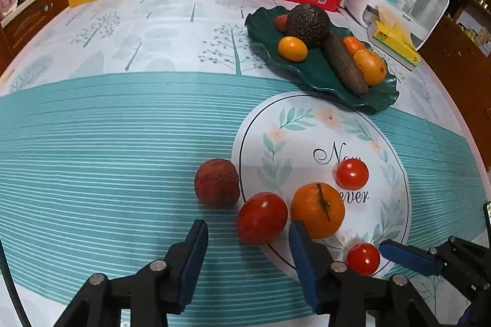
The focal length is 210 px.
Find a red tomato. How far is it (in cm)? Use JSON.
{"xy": [262, 217], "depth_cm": 12.4}
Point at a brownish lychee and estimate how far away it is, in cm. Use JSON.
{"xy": [216, 183], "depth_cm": 12.8}
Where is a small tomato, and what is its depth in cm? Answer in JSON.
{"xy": [352, 173], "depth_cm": 15.8}
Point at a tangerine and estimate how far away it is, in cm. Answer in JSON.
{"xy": [317, 210], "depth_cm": 12.6}
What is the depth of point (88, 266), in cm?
11.0
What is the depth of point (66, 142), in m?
0.143
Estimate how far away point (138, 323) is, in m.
0.047
